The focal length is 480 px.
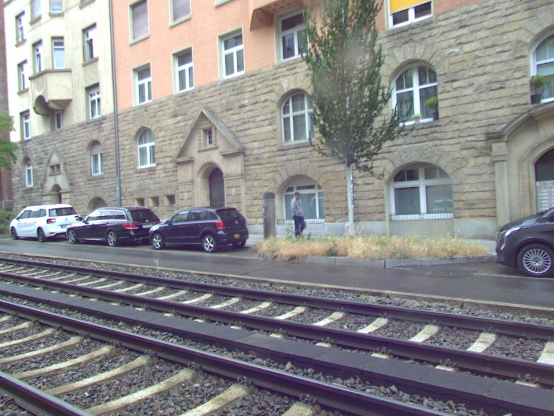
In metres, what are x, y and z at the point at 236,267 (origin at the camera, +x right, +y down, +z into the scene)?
(-1.02, 1.43, 12.08)

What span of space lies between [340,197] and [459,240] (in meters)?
5.52

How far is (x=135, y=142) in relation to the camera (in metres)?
24.9

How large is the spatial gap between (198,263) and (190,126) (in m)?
10.8

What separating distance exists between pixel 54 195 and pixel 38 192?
2.01m

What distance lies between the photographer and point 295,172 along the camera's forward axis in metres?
18.8

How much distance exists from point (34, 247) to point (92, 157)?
29.6 ft

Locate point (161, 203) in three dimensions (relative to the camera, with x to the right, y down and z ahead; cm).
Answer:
(-570, -23, 2358)

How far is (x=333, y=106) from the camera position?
13.4 meters

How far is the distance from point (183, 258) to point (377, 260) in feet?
19.0

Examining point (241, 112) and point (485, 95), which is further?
point (241, 112)

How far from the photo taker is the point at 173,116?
22.9 metres

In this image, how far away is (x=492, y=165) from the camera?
14.7m

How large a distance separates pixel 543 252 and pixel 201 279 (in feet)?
21.9

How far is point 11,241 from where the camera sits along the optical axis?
2390cm

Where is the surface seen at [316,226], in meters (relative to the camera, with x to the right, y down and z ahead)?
(1.45, 0.68, 18.29)

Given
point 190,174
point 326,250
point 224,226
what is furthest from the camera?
point 190,174

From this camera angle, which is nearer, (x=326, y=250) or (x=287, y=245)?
(x=326, y=250)

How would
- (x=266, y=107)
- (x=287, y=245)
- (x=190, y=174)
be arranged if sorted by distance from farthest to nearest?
(x=190, y=174) > (x=266, y=107) > (x=287, y=245)

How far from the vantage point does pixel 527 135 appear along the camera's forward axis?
14.2 meters

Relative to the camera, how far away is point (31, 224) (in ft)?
71.6

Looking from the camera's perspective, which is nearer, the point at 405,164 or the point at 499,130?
the point at 499,130

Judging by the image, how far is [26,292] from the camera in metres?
8.20
